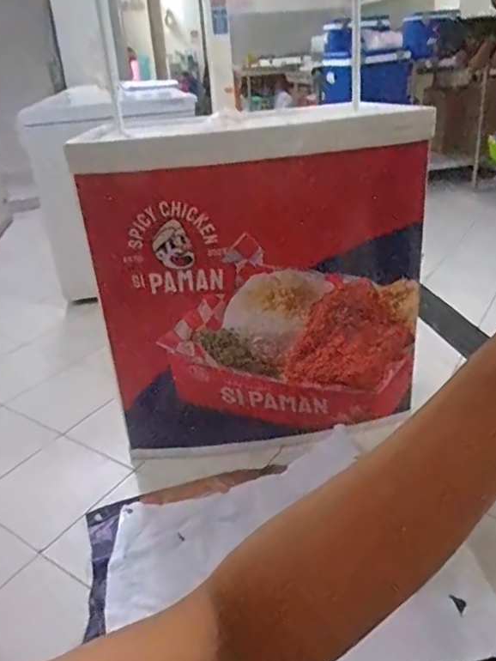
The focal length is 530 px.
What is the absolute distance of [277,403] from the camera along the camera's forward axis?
139.4cm

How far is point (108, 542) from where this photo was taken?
1.245 metres

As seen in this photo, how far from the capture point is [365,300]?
129.5 cm

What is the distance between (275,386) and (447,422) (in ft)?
3.765

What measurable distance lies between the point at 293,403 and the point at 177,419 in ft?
1.035

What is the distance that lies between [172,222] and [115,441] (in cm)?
81.8

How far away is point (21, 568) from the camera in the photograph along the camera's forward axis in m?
1.220

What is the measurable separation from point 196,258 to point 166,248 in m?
0.073

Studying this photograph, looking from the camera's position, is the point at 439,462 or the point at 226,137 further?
the point at 226,137

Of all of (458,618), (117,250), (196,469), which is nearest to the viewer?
(458,618)

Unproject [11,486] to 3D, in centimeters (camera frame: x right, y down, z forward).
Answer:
(-62.9, 41.3, 141.7)

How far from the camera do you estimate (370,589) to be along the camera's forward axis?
28.3 centimetres

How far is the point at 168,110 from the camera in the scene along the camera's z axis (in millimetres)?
2343

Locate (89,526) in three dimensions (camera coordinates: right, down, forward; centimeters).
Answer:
(-38.0, 46.9, 128.3)

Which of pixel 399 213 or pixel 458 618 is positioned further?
pixel 399 213

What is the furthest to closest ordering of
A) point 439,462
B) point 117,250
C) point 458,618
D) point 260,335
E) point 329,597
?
point 260,335
point 117,250
point 458,618
point 329,597
point 439,462

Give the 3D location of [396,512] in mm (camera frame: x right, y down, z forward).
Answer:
(73, 90, 264)

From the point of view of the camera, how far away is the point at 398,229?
48.62 inches

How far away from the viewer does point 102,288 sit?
1.288m

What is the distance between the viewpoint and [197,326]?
1277 millimetres

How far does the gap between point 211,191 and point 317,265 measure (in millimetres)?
305

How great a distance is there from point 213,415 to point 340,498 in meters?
1.163

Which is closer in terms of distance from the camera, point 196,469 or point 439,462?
point 439,462
